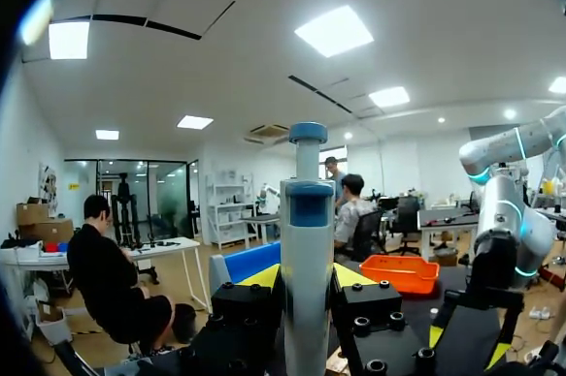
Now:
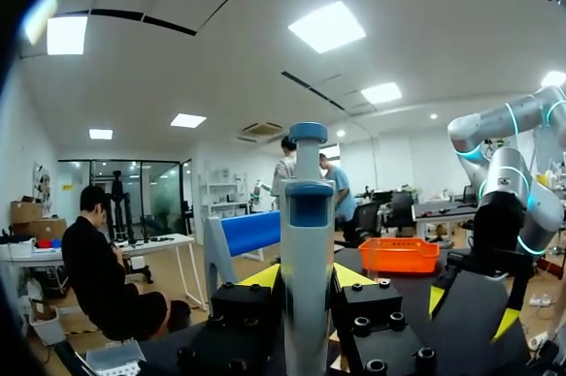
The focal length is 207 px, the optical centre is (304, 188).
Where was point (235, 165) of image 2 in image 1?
[242, 166]
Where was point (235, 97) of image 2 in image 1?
[242, 100]
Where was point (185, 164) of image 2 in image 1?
[193, 164]
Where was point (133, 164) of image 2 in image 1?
[140, 163]
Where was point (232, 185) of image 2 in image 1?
[239, 186]
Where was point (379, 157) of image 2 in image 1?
[385, 160]
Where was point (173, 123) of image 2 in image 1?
[179, 125]
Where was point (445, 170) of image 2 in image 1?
[451, 174]
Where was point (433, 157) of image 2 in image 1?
[440, 161]
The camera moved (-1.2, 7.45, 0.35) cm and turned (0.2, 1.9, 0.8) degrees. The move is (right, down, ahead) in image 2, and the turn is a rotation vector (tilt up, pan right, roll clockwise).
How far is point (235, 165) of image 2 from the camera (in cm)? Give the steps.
Match in image 1: (242, 166)
Lens distortion: small
Corrected for the turn = (242, 166) rotated by (-0.2, -1.9, -0.8) degrees = (234, 167)
Disparity in y = 167 - 165 = 2 px, too small to triangulate
Depth by eye: about 530.0 cm
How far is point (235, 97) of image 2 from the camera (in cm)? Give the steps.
Match in image 1: (242, 100)
Lens distortion: too large to triangulate
Depth by eye: about 285.4 cm
